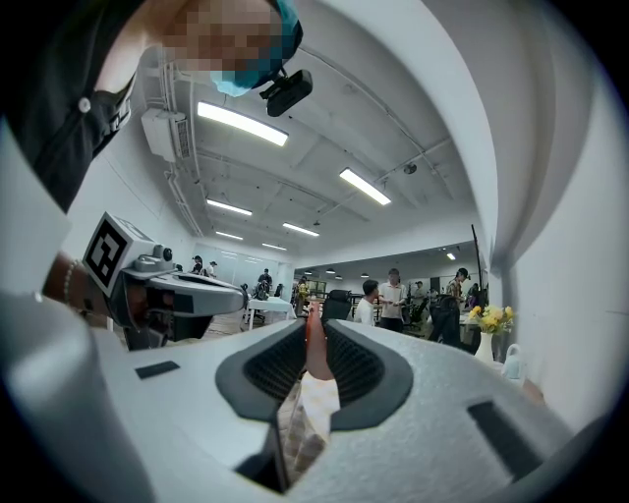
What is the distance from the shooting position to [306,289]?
4.881m

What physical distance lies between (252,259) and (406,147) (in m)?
6.113

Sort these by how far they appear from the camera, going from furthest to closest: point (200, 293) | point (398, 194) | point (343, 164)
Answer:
point (398, 194), point (343, 164), point (200, 293)

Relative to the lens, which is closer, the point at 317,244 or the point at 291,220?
the point at 291,220

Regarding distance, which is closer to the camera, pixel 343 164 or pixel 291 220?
pixel 343 164

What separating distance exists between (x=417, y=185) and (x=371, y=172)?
0.981m

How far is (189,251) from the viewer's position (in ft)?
18.834

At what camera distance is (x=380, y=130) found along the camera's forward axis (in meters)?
1.647

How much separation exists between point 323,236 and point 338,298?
4781 millimetres

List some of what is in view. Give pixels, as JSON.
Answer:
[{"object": "shrimp", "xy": [314, 345]}]

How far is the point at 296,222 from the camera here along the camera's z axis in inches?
235.29

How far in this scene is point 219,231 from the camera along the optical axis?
5.983 metres

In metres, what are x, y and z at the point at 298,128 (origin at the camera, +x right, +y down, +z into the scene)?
(-0.269, -1.876, 1.941)

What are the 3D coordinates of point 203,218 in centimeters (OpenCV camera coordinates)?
(-526.7, -137.8, 595.8)

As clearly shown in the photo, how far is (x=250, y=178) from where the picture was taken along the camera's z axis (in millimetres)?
3512

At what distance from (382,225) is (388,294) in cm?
223.7

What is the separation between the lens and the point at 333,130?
179.3 cm

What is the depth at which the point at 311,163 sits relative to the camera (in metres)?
2.697
